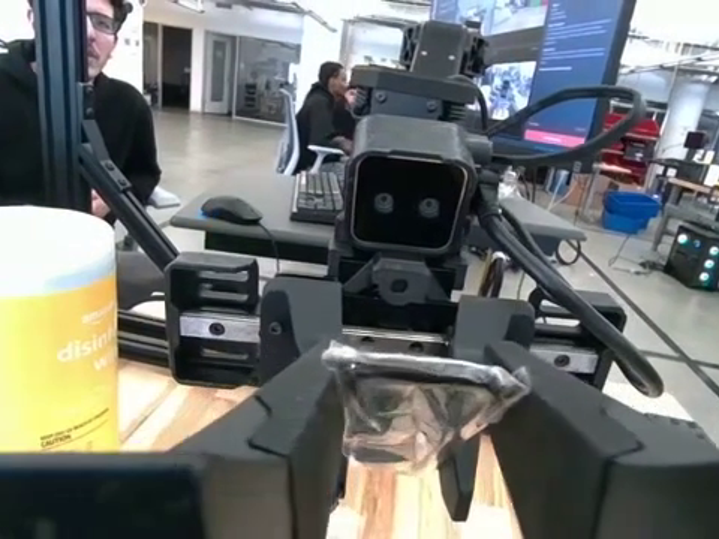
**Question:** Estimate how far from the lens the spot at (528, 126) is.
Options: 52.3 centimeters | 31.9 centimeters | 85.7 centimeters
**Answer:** 85.7 centimeters

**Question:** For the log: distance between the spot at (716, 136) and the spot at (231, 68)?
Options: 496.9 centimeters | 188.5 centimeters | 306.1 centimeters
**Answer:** 496.9 centimeters

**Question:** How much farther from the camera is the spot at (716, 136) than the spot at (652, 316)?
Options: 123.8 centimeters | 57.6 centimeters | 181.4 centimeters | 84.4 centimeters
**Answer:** 123.8 centimeters

